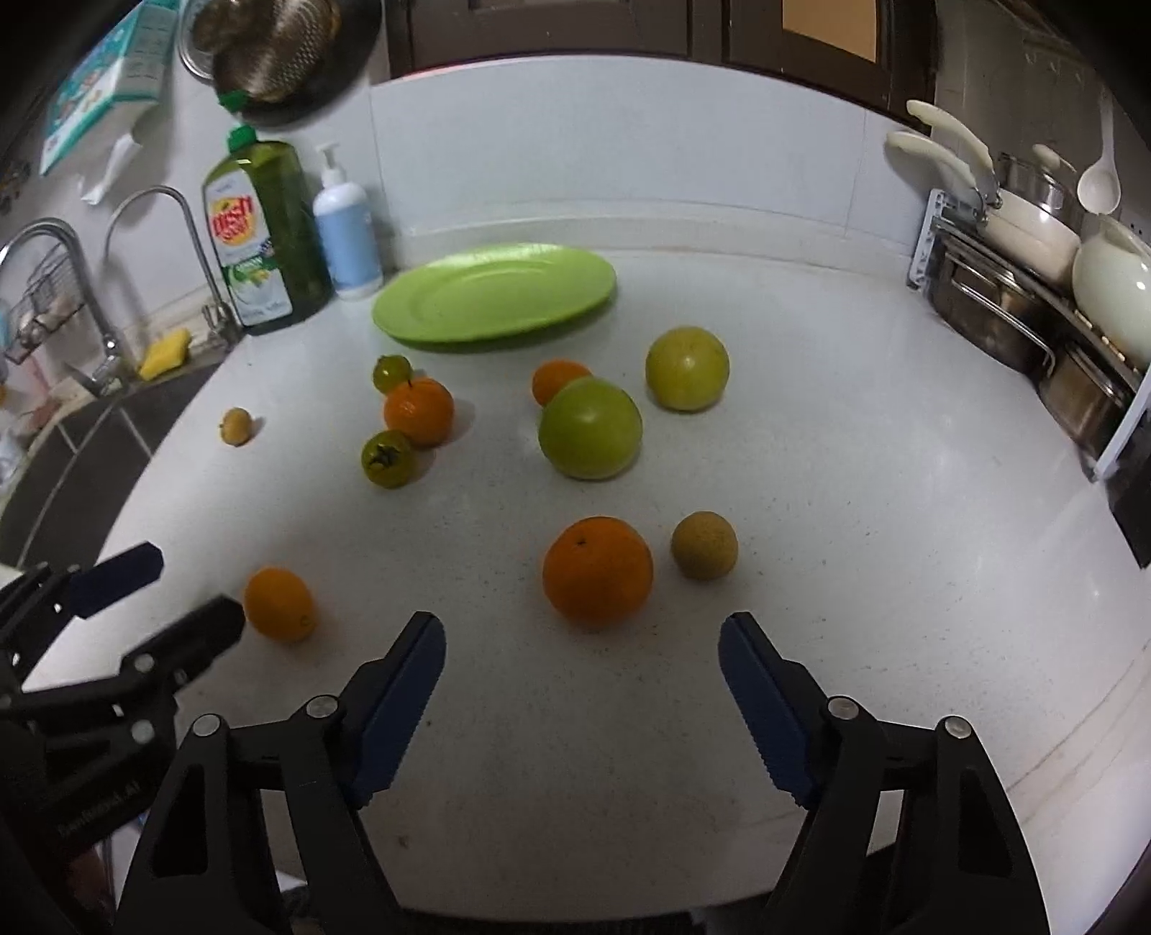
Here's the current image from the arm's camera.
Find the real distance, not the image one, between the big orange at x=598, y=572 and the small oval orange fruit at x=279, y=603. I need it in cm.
13.4

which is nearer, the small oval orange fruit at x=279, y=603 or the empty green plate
small oval orange fruit

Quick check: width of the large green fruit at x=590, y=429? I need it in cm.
4.9

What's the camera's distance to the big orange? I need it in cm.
15.3

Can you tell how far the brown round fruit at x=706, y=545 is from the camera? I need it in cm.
17.4

